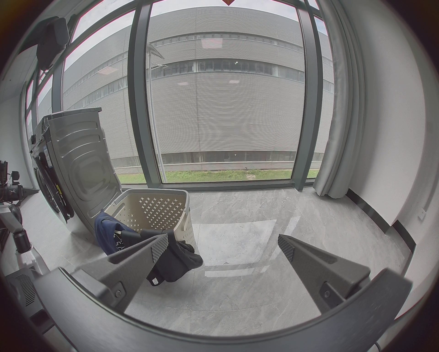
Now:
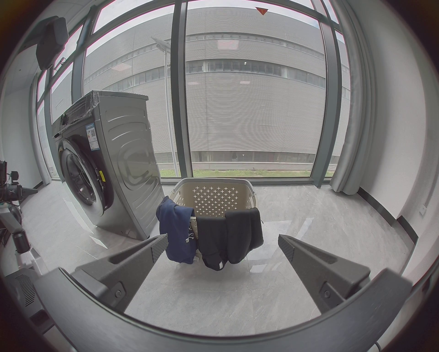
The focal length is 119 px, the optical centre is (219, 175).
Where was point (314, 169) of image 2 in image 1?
[294, 170]
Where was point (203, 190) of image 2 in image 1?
[148, 201]
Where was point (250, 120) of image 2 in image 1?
[215, 120]
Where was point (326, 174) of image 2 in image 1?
[309, 175]
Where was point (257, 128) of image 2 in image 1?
[223, 128]
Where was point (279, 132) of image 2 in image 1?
[250, 131]
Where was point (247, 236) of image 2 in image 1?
[169, 258]
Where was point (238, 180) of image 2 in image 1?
[178, 192]
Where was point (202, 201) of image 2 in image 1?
[150, 211]
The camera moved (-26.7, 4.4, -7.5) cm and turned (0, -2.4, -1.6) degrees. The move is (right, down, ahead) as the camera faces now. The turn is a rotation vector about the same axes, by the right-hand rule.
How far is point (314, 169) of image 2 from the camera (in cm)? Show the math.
Match in image 1: (294, 170)
Lens distortion: too large to triangulate
Depth ≈ 119.0 cm
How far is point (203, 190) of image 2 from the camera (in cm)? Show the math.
Match in image 1: (148, 201)
Lens distortion: too large to triangulate
Depth ≈ 66.4 cm
